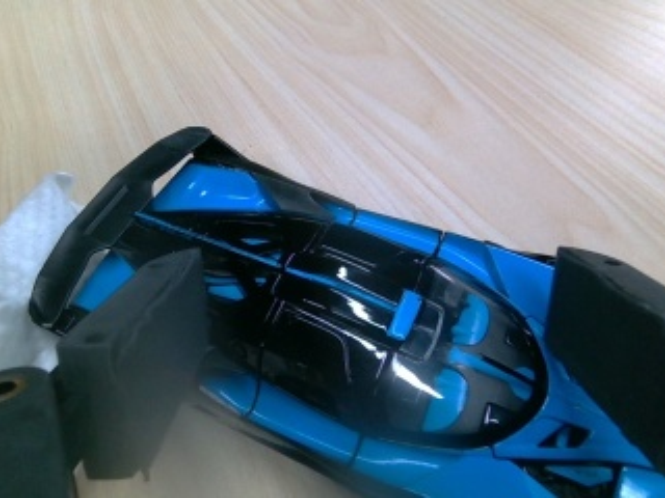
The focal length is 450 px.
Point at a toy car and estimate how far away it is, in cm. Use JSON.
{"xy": [379, 360], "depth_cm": 9.3}
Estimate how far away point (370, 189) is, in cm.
16.0
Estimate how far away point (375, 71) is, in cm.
19.8
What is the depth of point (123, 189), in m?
0.125
